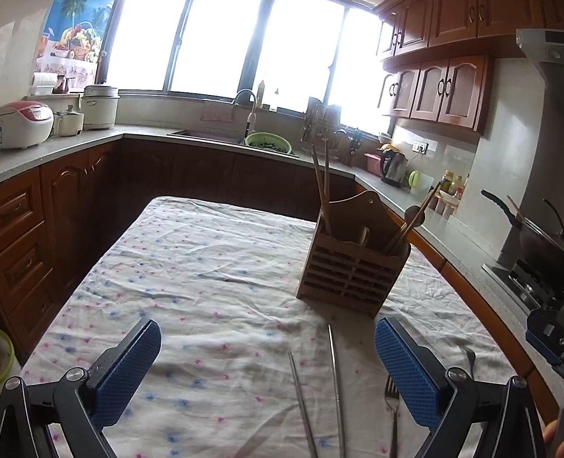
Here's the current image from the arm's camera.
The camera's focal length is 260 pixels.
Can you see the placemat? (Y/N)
N

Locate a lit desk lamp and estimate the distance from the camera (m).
The camera can't see the lit desk lamp from here.

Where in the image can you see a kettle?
(395, 169)

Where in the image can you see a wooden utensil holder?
(352, 262)

